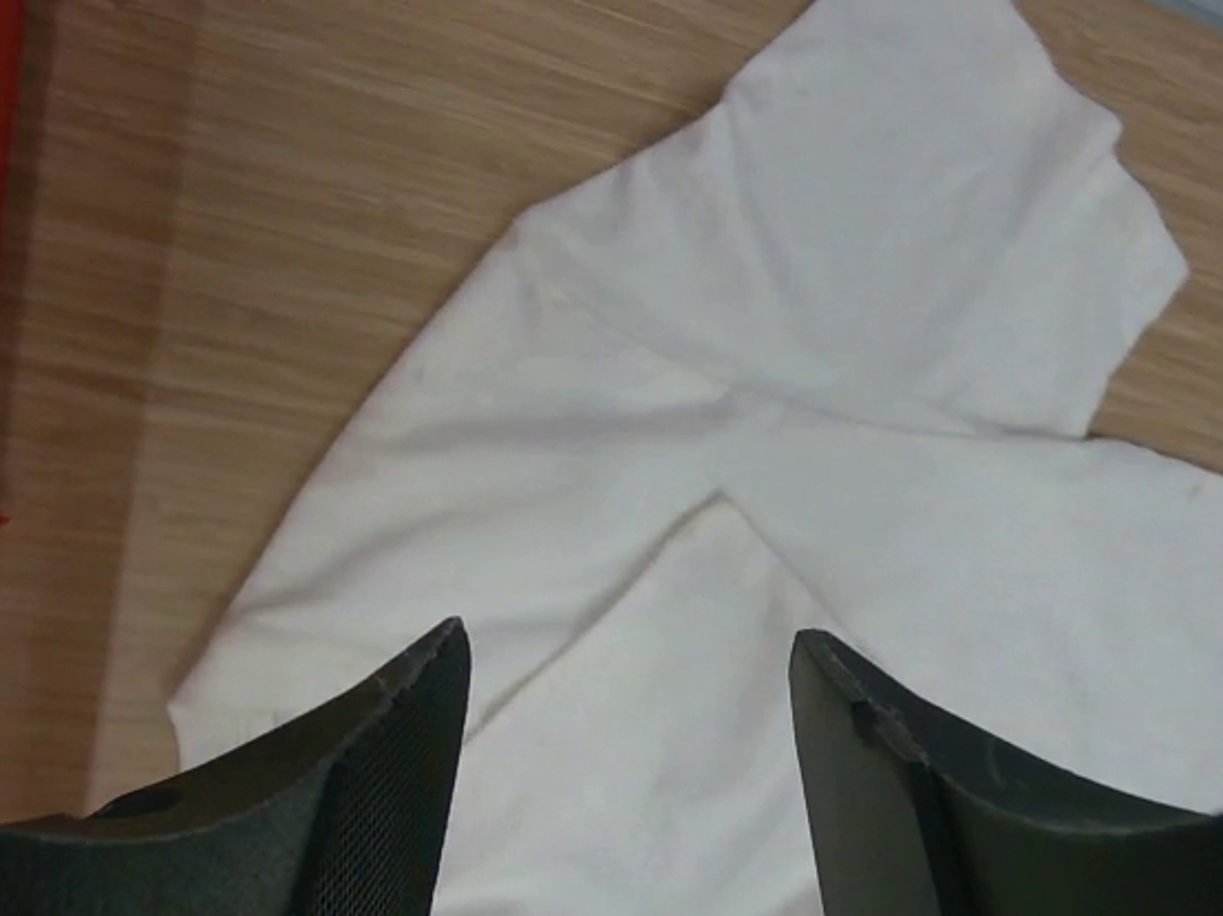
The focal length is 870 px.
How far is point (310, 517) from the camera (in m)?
0.271
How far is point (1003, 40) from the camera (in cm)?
30.1
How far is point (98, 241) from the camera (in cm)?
24.2
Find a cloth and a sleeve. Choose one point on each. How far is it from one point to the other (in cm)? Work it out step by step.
Cloth: at (769, 385), depth ≈ 30.5 cm
Sleeve: at (901, 232), depth ≈ 30.7 cm
Difference across the image ≈ 7.3 cm
Depth difference = 30.7 - 30.5 = 0.2 cm
Distance = sqrt(difference across the image^2 + depth difference^2) = sqrt(7.3^2 + 0.2^2) = 7.3 cm
